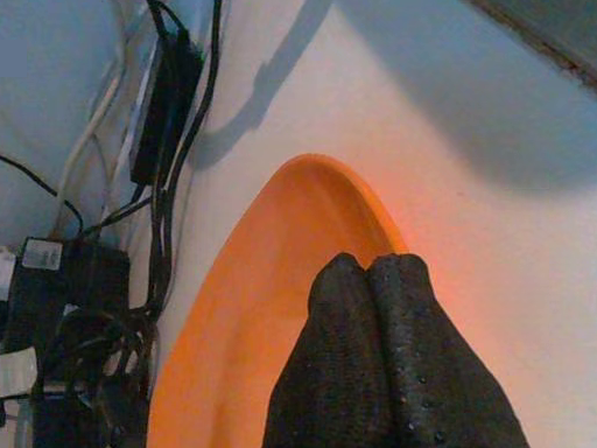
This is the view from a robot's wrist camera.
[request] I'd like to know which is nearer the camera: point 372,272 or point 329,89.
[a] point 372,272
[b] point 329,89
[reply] a
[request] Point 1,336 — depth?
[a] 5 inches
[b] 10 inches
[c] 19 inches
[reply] c
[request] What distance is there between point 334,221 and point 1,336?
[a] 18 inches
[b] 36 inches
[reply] a
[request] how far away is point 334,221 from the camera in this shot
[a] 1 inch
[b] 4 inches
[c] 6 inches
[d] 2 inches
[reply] c
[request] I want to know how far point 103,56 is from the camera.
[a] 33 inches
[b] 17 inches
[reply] b
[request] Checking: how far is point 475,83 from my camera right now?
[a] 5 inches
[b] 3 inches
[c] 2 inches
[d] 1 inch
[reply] a
